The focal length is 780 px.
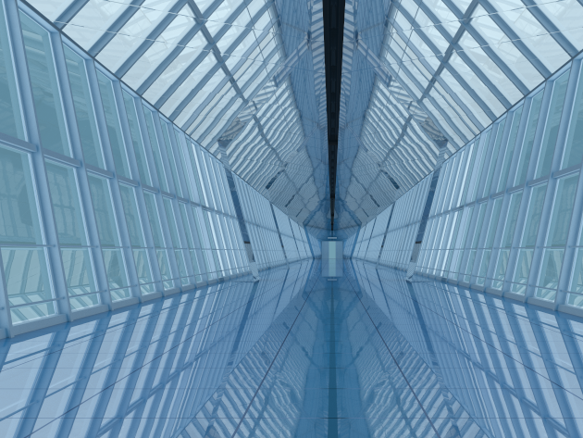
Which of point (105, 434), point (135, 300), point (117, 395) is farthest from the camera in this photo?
point (135, 300)

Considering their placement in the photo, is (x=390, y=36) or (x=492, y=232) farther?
(x=492, y=232)

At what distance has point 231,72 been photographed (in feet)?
45.7

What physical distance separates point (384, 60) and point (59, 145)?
2011 cm

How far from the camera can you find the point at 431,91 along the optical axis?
51.1ft

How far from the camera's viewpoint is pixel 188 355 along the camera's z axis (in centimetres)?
755

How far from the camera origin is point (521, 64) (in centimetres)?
1448

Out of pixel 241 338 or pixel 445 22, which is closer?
pixel 241 338

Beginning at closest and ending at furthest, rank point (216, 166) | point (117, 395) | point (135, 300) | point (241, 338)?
point (117, 395) → point (241, 338) → point (135, 300) → point (216, 166)

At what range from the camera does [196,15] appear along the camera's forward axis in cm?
1038

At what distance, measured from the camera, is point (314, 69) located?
40.3 feet

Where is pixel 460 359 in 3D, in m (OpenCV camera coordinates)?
(1.43, 1.13, 7.12)

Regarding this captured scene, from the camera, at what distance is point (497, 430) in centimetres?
440

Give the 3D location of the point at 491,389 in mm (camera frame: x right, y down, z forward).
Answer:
(1328, 1071, 5626)

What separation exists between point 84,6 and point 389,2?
15.7ft

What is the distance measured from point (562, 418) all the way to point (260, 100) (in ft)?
40.2

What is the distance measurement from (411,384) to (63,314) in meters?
6.43

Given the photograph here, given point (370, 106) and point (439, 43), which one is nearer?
point (439, 43)

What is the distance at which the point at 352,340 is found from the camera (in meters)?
8.68

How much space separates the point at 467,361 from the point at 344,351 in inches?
48.1

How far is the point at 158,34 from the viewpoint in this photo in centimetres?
1206

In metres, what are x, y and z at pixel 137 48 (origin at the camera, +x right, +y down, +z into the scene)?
(-2.69, -2.90, 13.50)

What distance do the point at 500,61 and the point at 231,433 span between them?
431 inches
